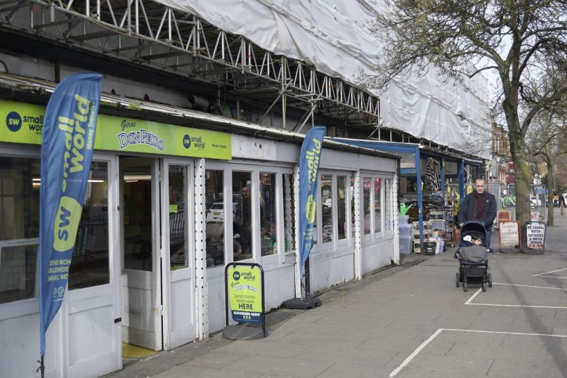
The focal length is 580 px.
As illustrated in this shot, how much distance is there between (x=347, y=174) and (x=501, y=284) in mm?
3805

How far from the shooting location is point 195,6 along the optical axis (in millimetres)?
10672

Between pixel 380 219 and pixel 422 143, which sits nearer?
pixel 380 219

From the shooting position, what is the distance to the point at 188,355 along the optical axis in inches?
270

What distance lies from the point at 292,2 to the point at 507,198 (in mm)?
19607

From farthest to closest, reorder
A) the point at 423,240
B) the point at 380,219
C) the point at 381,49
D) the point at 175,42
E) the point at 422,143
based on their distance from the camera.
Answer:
1. the point at 422,143
2. the point at 381,49
3. the point at 423,240
4. the point at 380,219
5. the point at 175,42

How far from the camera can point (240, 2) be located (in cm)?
1239

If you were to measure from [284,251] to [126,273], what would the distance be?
317 centimetres

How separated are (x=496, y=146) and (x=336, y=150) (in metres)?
31.0

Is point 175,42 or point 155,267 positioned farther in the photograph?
point 175,42

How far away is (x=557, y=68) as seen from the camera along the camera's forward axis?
18.0m

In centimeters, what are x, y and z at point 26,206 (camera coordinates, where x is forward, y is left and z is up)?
(544, 240, -16)

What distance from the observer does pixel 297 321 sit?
861cm

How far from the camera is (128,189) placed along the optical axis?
747 centimetres

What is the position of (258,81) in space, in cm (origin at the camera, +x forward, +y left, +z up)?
(1378, 58, 254)

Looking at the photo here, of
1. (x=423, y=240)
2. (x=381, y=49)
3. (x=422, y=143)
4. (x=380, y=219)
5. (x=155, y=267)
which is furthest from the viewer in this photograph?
(x=422, y=143)

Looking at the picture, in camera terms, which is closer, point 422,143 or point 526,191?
point 526,191

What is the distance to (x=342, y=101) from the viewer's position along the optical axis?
714 inches

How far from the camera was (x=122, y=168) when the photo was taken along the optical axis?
7504 mm

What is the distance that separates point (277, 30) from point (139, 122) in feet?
26.3

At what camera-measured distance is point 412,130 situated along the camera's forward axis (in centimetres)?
2542

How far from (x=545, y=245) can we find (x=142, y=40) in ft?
50.7

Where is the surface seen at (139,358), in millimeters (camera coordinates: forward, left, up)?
(6707, 1658, -1957)
